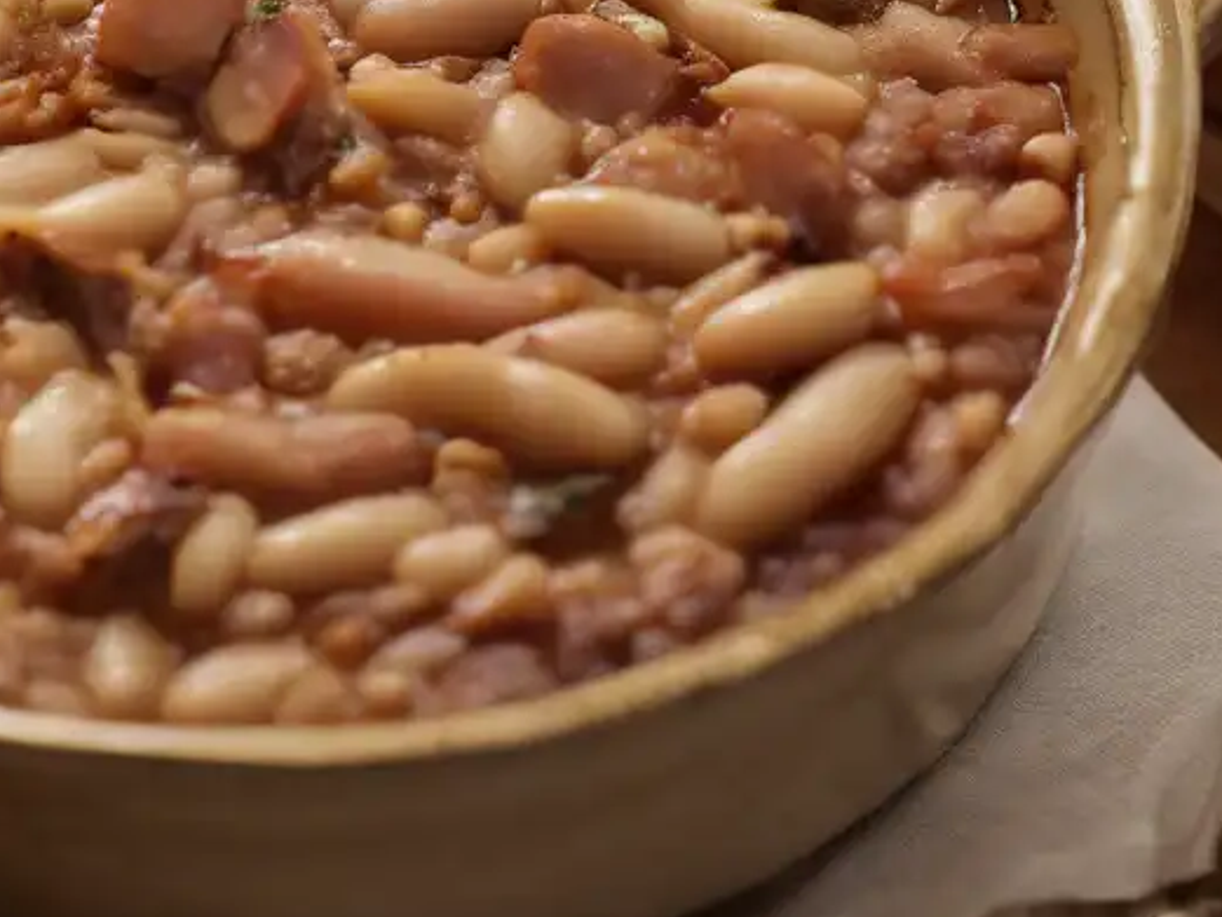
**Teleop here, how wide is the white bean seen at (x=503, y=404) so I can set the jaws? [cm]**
1.1 centimeters

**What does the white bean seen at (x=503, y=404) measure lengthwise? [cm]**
3.8 centimeters

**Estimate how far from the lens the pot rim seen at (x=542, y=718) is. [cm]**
55.9 centimeters

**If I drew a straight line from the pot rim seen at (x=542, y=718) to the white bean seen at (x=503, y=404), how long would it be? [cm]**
6.1 centimeters

